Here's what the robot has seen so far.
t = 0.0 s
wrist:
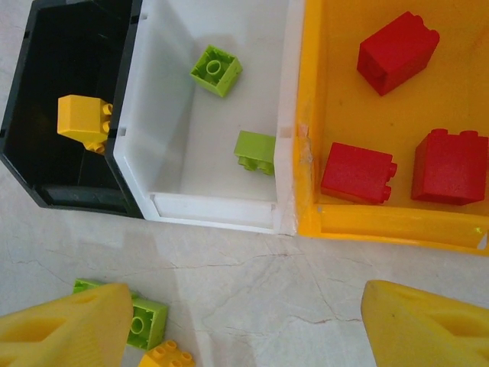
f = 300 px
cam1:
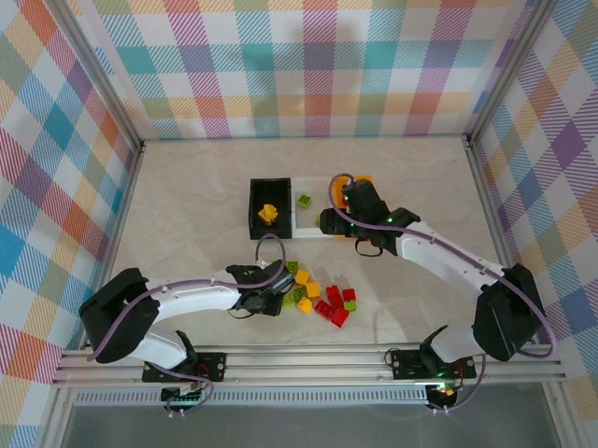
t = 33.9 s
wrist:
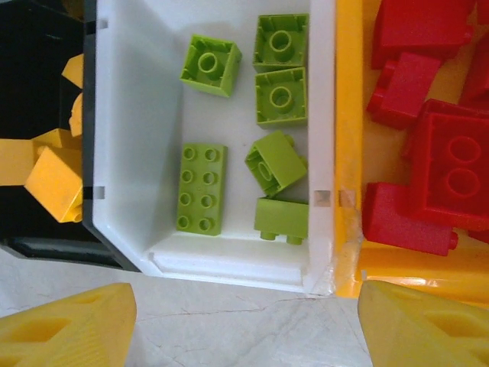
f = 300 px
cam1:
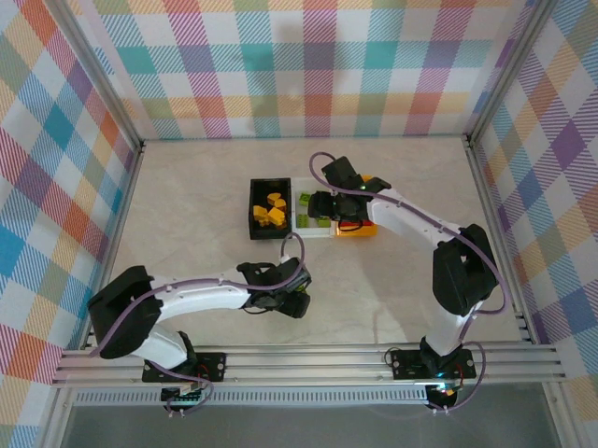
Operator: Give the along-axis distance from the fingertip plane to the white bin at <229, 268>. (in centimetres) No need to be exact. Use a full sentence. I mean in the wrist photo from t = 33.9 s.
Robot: Looking down the gripper's axis, the fingertips are behind the white bin at <229, 268> by 7 cm.
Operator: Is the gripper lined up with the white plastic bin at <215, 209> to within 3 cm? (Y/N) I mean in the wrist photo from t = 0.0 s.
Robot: N
